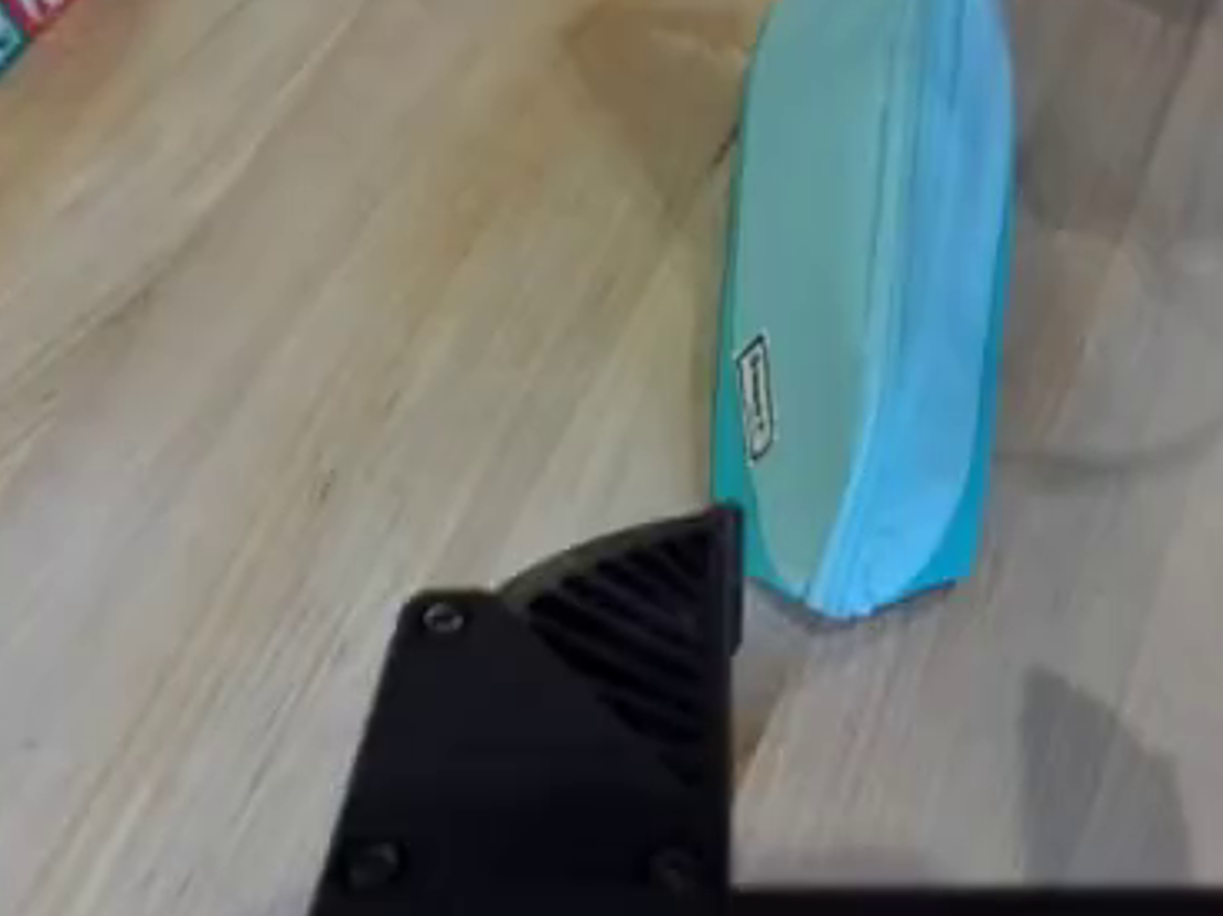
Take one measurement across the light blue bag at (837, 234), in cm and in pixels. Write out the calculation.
Real size ≈ 8.0 cm
Edges: (730, 226), (1005, 249)
Apparent size = √((1005 - 730)² + (249 - 226)²) = 276 px
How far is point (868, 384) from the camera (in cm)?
29.4
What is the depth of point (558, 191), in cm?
40.2
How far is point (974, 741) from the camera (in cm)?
33.9
